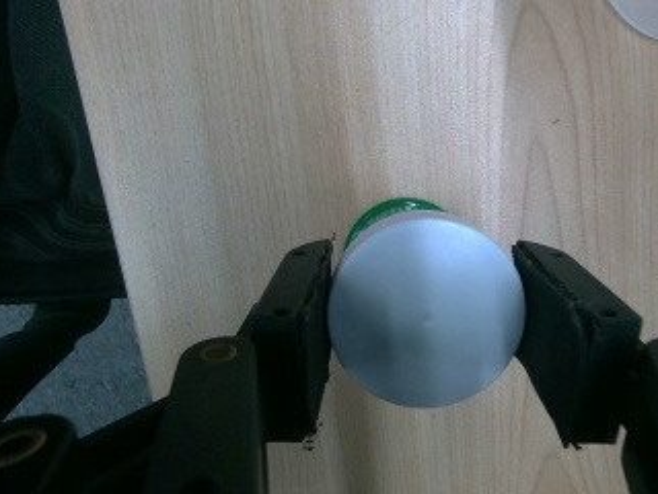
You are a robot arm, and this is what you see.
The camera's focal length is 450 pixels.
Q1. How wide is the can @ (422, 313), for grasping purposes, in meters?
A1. 0.040 meters

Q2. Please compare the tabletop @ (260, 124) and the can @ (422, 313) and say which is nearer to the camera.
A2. the can

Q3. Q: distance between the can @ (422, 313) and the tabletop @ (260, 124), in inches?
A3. 3.2 inches

